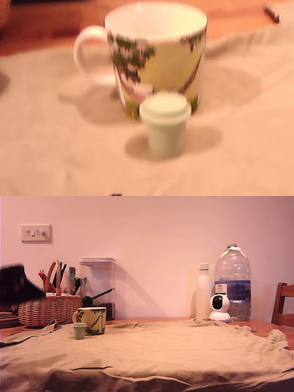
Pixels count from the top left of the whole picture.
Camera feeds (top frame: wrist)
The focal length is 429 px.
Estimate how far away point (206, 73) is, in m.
0.44
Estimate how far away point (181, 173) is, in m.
0.30
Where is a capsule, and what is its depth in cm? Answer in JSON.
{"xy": [165, 123], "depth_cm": 29.5}
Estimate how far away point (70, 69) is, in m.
0.43
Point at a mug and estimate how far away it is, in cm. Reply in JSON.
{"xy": [156, 53], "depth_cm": 32.0}
